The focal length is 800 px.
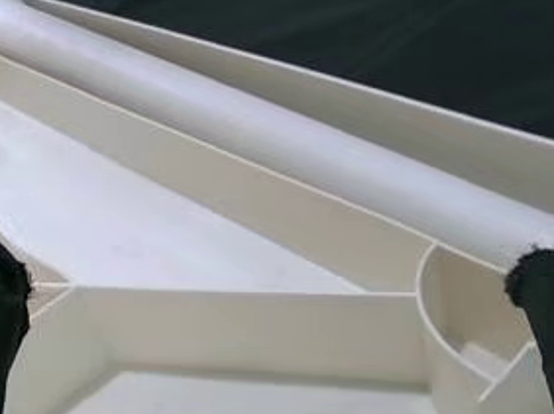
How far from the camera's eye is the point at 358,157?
0.254m

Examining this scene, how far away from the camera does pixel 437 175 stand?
0.245 meters

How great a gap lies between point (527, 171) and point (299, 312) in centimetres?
8.4

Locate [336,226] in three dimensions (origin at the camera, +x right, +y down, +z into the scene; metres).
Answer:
(0.019, 0.006, 0.253)

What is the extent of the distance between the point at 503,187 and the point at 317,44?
166 millimetres

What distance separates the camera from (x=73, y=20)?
40.4cm

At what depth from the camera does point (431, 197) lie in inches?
9.35

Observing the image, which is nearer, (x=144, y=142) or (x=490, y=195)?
(x=490, y=195)

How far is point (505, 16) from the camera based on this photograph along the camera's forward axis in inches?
14.72

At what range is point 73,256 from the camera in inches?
11.35

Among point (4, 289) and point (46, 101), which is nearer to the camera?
point (4, 289)

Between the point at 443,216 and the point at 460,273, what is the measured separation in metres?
0.026

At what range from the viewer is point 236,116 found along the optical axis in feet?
0.938

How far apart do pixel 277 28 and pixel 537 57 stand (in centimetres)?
13.6

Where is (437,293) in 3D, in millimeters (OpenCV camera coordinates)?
(41, 23, 212)

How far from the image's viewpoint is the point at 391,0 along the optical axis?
415mm

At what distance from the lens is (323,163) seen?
10.18 inches

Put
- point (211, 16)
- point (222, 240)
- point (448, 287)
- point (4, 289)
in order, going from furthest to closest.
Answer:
point (211, 16)
point (222, 240)
point (448, 287)
point (4, 289)

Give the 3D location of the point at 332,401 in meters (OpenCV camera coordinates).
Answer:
(0.015, 0.053, 0.220)

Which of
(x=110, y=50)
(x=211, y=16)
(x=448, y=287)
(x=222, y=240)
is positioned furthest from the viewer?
(x=211, y=16)

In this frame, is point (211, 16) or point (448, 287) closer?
point (448, 287)

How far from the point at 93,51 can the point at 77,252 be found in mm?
110

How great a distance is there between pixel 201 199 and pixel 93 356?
77mm
